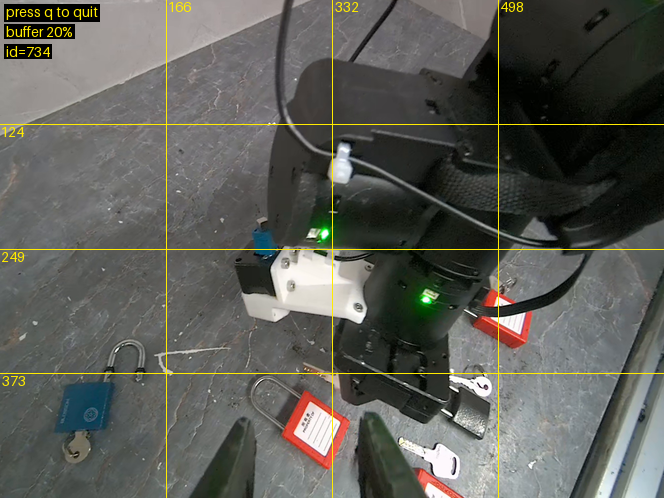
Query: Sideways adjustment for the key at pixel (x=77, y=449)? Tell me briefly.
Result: From here, 18.2 centimetres left.
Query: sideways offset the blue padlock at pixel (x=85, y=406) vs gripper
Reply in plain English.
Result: 18.1 centimetres left to line up with the blue padlock at pixel (x=85, y=406).
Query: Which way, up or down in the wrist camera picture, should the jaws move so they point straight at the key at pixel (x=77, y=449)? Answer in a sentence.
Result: Go down.
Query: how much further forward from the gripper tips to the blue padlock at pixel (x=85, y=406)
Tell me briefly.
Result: 13.4 centimetres forward.
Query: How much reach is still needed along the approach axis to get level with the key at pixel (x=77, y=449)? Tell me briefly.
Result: 11.3 centimetres forward.
